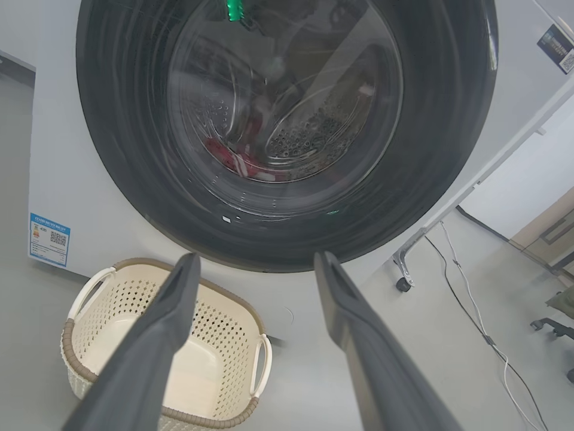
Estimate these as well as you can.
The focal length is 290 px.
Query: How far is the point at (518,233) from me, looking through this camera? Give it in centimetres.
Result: Roughly 336.0 cm
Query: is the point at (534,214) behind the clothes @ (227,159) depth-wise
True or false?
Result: True
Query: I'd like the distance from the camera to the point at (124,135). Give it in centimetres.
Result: Roughly 35.9 cm
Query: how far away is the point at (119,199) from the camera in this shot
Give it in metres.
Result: Roughly 0.434 m
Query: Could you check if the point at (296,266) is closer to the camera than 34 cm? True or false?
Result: False
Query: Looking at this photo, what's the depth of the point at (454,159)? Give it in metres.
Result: Roughly 0.396 m
